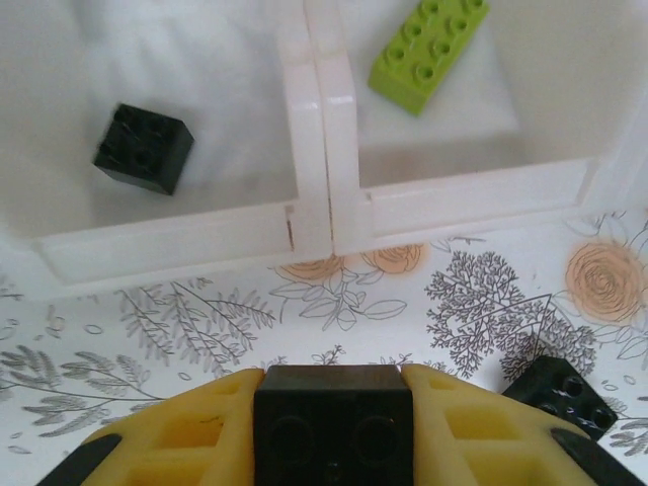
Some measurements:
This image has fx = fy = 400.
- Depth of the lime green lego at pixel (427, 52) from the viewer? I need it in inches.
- 7.4 in, roughly.
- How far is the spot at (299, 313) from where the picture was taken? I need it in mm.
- Roughly 185 mm from the viewpoint.
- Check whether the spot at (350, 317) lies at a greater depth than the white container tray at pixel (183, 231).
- yes
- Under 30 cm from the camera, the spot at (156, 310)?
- yes
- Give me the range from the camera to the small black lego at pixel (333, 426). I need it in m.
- The depth is 0.077 m.
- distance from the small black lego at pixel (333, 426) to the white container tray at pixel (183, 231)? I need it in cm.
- Approximately 9.6 cm.
